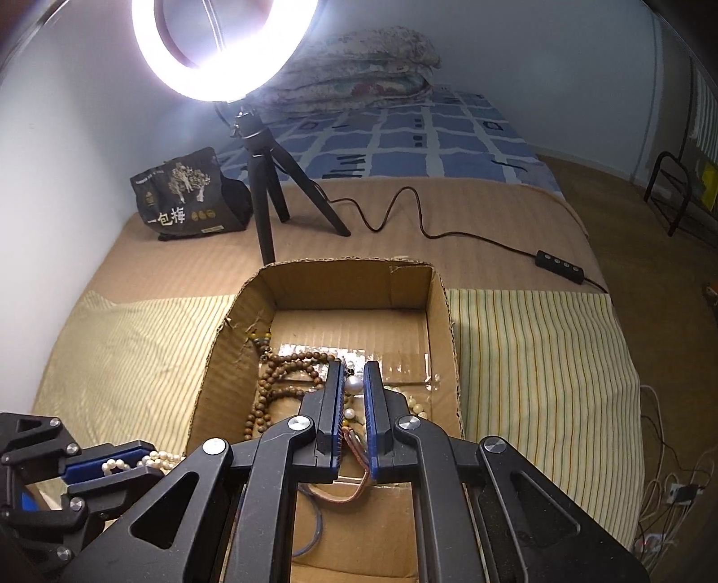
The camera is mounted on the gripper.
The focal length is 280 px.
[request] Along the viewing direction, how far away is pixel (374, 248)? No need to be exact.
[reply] About 0.33 m
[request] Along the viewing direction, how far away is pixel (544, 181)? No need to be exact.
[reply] About 0.40 m
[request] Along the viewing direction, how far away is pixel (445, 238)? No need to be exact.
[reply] About 0.32 m
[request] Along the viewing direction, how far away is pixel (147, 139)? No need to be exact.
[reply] About 0.52 m
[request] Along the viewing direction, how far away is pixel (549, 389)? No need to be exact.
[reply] About 0.19 m
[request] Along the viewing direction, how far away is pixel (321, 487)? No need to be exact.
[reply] About 0.17 m
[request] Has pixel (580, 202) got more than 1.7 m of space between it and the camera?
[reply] No
